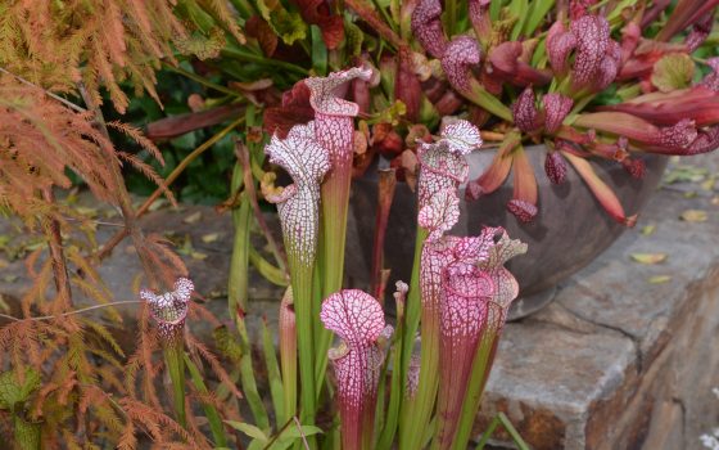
farther from camera: the green stem at column 331, row 255 or the gray ceramic planter at column 545, row 238? Format: JSON
Answer: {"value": "gray ceramic planter"}
I want to know how far the dark red plant stem at column 381, row 226 is from the camera. Answer in m. Format: JSON
Answer: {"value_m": 1.76}
Where along the depth axis is the pink flower-like bract at column 301, row 190, counting from the camera, in m? Format: JSON
Answer: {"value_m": 1.58}
How far from the camera would you say the green leaf at column 274, row 373 is, in m? Format: JSON
Answer: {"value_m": 1.75}
quick q: the spot at pixel column 16, row 248 farther from cam than the spot at pixel column 471, row 302? Format: JSON
Answer: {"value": true}
How far from the gray ceramic planter at column 545, row 238 is the dark red plant stem at column 381, row 226, in m? Format: JSON
Answer: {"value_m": 0.31}
